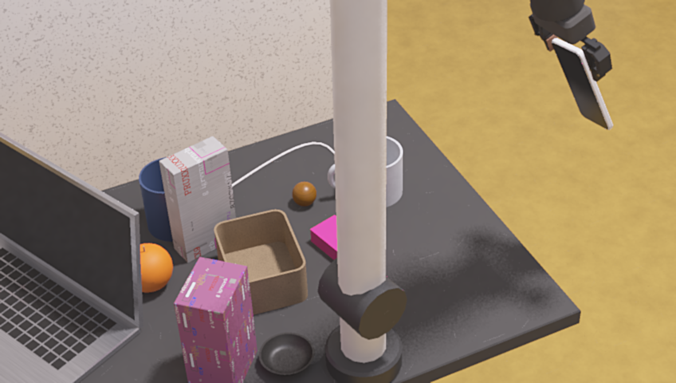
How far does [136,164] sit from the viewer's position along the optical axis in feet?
7.27

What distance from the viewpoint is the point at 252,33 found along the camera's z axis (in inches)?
84.75

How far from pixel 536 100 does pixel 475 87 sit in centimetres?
18.9

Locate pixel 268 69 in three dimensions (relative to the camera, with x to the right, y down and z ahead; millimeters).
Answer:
(-134, -233, 2219)

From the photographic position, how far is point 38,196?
5.586 feet

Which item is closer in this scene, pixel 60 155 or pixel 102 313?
pixel 102 313

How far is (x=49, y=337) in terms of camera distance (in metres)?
1.66

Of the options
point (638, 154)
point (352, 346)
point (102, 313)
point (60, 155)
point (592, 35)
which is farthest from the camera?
point (592, 35)

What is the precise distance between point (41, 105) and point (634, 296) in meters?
1.50

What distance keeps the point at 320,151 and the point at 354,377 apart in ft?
1.74

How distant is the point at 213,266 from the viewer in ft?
5.04

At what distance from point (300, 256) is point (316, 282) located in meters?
0.07

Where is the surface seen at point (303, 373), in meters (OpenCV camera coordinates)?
(-0.048, 0.253, 1.613)

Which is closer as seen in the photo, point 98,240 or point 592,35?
point 98,240

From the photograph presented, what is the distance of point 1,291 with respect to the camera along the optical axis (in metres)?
1.74

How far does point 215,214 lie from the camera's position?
1.77 meters

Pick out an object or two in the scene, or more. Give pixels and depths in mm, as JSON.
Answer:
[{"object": "box", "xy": [198, 195], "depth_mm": 1724}, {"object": "bowl", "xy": [286, 353], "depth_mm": 1636}]

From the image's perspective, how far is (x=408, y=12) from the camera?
12.410ft
